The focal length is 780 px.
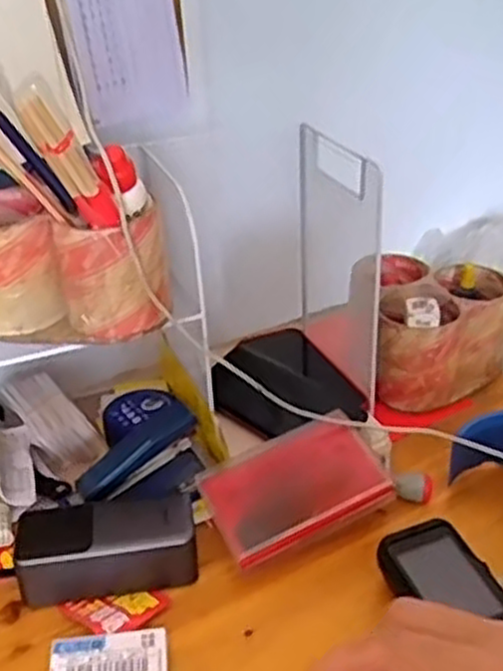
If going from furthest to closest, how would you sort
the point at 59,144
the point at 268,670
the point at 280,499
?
the point at 280,499 → the point at 268,670 → the point at 59,144

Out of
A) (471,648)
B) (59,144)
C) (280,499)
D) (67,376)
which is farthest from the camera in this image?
(67,376)

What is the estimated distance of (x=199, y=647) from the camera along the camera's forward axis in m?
0.530

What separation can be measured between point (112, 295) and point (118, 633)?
0.233m

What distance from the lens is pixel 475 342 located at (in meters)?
0.734

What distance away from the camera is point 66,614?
55.0 cm

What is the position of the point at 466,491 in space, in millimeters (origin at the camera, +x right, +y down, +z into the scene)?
(179, 130, 654)

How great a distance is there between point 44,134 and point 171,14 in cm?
32.8

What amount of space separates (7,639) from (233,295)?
1.538 feet

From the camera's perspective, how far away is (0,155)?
0.515 meters

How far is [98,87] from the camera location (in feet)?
2.264

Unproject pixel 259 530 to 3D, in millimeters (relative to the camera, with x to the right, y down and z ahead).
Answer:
(6, 148, 598)

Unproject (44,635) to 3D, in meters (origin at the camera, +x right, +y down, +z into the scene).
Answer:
(-0.143, 0.206, 0.540)

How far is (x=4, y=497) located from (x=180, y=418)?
0.158 m

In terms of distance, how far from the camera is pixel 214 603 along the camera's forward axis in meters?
0.556

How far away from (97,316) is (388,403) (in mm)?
306

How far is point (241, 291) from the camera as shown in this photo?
2.978ft

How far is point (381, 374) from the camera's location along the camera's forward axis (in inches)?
28.63

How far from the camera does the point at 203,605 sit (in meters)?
0.556

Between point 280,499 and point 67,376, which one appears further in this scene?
point 67,376

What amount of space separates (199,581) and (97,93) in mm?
426

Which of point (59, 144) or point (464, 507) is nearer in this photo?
point (59, 144)

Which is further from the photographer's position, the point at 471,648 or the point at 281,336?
the point at 281,336
